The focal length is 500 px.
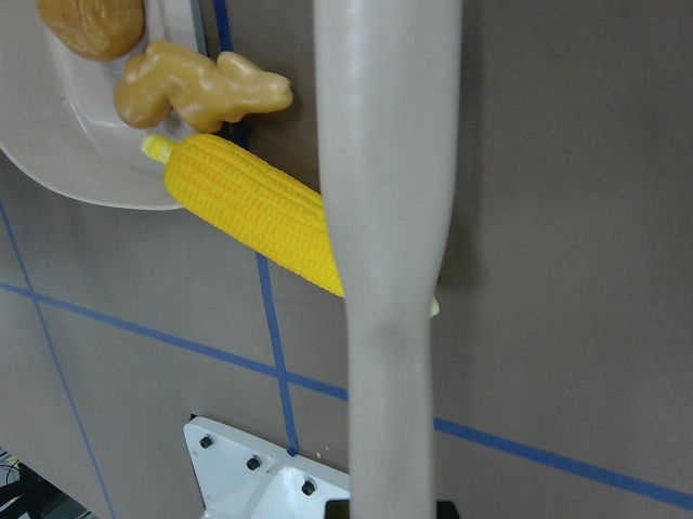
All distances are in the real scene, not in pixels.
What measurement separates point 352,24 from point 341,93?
1.6 centimetres

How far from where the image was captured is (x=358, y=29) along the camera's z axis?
121 mm

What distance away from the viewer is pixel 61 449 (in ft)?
2.52

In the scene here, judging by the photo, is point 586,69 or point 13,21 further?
point 13,21

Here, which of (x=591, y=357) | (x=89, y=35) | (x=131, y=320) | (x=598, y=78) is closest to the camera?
(x=598, y=78)

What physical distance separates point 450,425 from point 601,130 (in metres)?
0.20

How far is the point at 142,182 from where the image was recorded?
35.8 cm

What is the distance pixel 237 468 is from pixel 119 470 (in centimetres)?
30.3

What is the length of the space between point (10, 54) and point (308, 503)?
41.8 centimetres

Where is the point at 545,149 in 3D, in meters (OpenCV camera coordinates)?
(0.090, -0.050, 0.229)

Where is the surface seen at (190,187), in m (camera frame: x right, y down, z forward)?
(-0.093, -0.041, 0.295)

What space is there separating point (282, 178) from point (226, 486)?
1.114ft

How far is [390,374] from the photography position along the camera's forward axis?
12.4 centimetres

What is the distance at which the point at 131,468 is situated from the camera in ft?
2.10

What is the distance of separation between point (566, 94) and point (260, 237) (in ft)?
0.55

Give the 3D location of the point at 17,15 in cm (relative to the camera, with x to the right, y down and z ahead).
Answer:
(-24.2, -17.8, 36.5)

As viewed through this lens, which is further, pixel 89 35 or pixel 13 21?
pixel 13 21

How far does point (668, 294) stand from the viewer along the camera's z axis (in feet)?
0.73

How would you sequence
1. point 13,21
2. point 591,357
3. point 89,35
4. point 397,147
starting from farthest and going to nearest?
1. point 13,21
2. point 89,35
3. point 591,357
4. point 397,147

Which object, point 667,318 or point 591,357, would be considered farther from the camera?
point 591,357

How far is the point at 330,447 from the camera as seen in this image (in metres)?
0.40

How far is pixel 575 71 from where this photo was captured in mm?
211

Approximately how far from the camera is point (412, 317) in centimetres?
12.7
